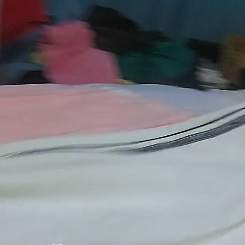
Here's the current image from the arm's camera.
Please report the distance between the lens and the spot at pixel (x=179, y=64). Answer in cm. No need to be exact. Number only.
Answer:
125
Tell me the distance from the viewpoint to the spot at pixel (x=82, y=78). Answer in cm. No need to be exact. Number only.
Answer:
124
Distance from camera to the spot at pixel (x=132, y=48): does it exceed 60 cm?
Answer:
yes
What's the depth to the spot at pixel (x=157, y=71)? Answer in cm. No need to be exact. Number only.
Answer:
123
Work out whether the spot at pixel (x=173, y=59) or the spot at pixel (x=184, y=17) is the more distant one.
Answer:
spot at pixel (x=184, y=17)
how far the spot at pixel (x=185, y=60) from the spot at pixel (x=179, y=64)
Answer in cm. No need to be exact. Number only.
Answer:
4
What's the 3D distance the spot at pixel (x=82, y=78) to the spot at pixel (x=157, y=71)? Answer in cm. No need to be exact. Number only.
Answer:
30
